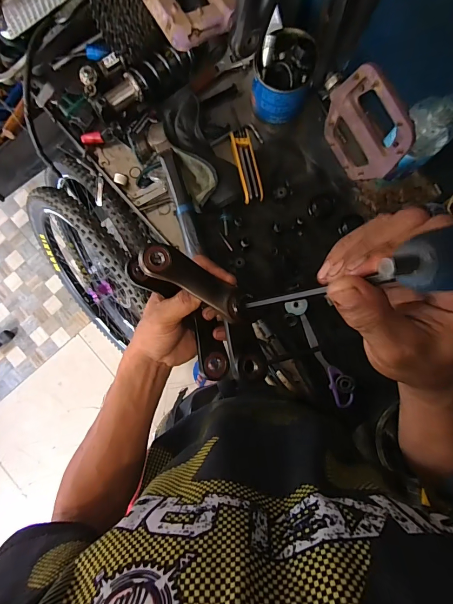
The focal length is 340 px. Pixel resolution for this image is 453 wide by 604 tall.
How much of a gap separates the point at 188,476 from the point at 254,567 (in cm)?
11.4

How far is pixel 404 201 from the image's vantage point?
2.045ft

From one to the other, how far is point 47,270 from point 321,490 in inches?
59.30

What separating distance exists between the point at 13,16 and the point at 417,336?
71.4cm

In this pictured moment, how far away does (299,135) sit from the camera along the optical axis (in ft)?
2.12

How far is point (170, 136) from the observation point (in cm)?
58.3

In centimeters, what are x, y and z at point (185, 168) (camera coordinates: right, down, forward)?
(-7.4, -23.0, 60.1)

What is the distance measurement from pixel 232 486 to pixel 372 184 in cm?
56.5

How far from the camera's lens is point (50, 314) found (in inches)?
56.27

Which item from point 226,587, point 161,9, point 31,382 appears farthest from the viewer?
point 31,382

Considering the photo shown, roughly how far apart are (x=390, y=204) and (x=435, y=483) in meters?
0.46

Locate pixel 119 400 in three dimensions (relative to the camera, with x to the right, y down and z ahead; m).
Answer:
(-0.124, 0.113, 0.380)

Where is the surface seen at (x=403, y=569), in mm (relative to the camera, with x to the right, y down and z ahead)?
(104, 159, 201)

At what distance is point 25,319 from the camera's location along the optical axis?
141.8 centimetres

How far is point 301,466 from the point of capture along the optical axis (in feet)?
1.00

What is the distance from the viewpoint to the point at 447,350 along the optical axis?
206mm

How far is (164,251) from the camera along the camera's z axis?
0.968 feet

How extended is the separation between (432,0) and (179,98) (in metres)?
0.37

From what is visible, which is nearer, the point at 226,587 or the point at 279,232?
the point at 226,587

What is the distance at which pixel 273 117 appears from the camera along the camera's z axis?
62.5 cm

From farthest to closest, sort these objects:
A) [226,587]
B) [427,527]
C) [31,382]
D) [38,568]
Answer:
[31,382], [38,568], [427,527], [226,587]

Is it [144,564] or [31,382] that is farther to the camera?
[31,382]

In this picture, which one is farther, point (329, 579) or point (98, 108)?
point (98, 108)
